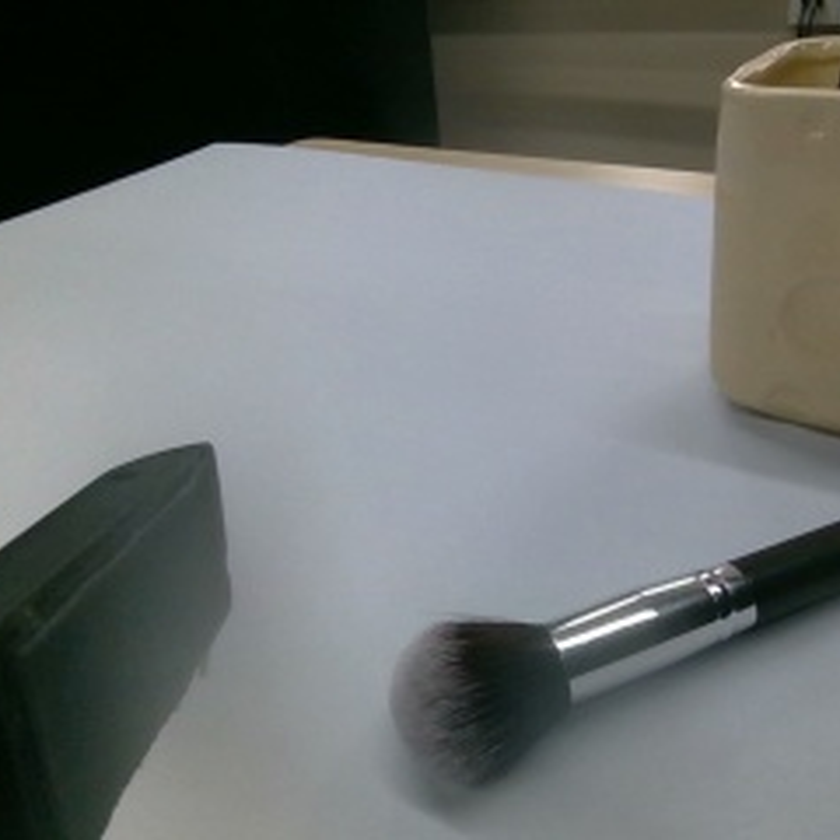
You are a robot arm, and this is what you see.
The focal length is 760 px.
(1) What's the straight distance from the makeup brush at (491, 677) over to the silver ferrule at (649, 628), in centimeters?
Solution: 4.0
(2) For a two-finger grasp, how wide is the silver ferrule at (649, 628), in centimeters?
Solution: 1.8
